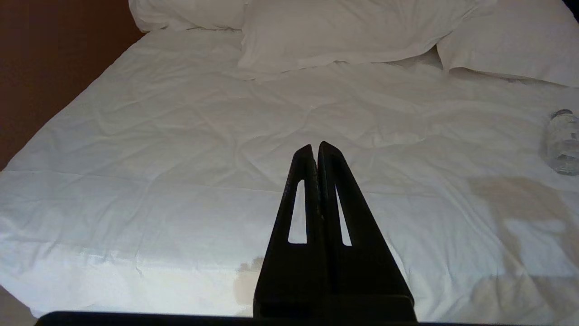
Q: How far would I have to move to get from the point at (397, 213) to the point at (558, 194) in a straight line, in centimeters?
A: My estimate is 31cm.
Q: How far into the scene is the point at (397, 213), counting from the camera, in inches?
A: Approximately 20in.
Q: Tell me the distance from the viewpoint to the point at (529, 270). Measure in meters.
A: Somewhere near 0.46m.
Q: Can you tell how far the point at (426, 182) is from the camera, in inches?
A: The point at (426, 182) sits about 22in away.
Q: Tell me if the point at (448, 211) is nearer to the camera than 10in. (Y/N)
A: N
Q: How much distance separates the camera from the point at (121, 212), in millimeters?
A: Its depth is about 538mm.
